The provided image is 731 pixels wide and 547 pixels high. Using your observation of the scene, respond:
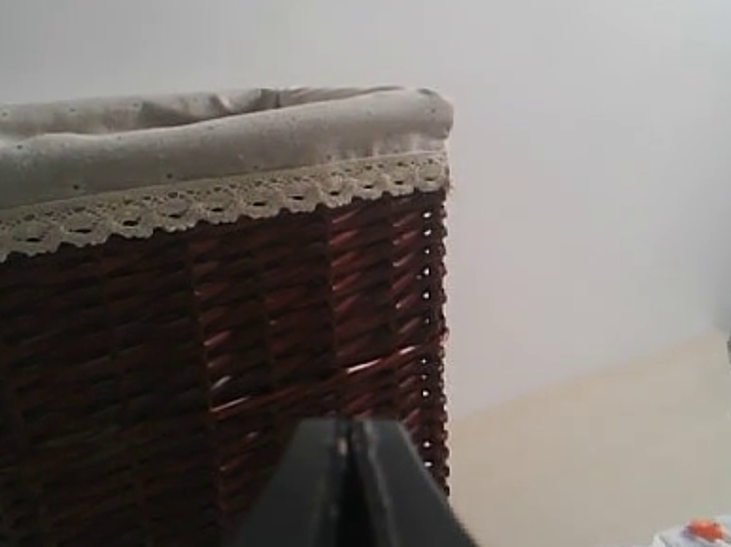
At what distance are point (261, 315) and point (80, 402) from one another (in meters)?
0.106

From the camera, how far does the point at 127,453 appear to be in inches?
19.61

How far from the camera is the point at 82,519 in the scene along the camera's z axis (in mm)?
496

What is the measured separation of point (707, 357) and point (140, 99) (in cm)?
71.9

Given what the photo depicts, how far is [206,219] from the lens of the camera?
0.486 m

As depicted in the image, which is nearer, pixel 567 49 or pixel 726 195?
pixel 567 49

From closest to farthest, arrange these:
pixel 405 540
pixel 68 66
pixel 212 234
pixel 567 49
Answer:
1. pixel 405 540
2. pixel 212 234
3. pixel 68 66
4. pixel 567 49

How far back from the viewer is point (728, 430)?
0.899 meters

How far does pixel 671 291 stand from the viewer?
110.0 cm

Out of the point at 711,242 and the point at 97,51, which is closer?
the point at 97,51

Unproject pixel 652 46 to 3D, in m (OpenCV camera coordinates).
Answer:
(0.301, -0.240, 0.981)

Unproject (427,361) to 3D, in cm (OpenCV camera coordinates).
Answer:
(4.0, 5.7, 60.4)

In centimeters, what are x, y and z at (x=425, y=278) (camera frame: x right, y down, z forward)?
(3.8, 0.3, 58.8)

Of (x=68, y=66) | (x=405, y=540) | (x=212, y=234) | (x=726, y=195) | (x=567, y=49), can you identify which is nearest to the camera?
(x=405, y=540)

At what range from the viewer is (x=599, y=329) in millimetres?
1049

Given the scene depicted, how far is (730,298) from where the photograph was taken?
116.5 cm

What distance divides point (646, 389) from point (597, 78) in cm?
33.4

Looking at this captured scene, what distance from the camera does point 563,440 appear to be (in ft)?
2.964

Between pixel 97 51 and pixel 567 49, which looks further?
pixel 567 49

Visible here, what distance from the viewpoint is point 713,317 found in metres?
1.155

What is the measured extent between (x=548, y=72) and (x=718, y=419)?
0.378 meters

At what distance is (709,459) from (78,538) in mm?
577

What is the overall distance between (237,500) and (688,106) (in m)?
0.727
